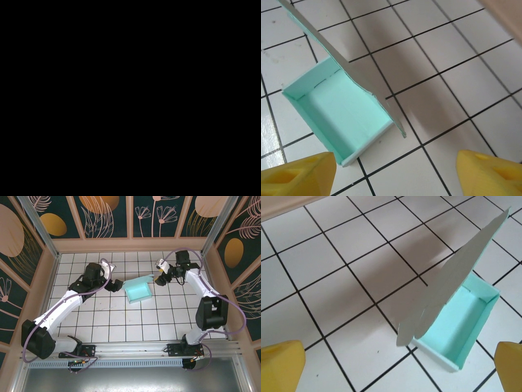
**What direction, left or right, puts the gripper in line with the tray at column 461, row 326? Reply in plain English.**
The side of the gripper that the tray at column 461, row 326 is on is the right.

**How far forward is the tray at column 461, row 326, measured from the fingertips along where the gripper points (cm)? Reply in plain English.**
The axial distance from the jaws to the tray at column 461, row 326 is 19.3 cm.

